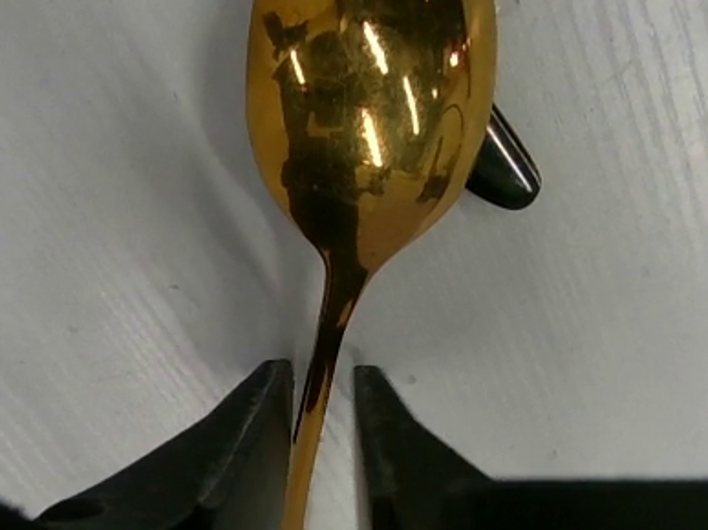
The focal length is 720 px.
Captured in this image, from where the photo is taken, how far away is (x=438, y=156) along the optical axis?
11.0 centimetres

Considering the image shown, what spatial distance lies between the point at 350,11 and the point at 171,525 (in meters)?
0.073

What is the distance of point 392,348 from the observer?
150 millimetres

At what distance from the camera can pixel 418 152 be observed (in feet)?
0.357

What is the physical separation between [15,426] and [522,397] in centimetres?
11.1

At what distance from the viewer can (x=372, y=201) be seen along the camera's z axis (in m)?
0.111

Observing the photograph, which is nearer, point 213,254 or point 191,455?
point 191,455

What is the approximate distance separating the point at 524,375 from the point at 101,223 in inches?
3.63

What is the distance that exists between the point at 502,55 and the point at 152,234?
0.239 feet

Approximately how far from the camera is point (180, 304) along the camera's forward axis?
5.65 inches

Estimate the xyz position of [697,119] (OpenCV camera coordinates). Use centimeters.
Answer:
(6.4, -2.7, 13.5)

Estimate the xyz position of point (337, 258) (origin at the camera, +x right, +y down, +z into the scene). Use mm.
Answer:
(-3, -1, 116)

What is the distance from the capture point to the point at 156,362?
14.8cm

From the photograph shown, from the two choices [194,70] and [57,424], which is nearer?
[194,70]

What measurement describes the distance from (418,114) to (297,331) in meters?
0.058

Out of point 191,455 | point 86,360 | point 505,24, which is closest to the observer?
point 191,455

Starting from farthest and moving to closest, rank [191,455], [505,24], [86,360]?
1. [86,360]
2. [505,24]
3. [191,455]

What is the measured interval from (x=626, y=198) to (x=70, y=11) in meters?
0.107

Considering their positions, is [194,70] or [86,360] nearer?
[194,70]

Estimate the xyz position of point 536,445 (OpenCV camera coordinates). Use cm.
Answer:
(4.1, 4.1, 16.1)

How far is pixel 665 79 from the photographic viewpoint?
0.132 m

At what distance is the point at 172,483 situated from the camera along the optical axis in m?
0.083

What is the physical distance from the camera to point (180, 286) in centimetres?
14.2
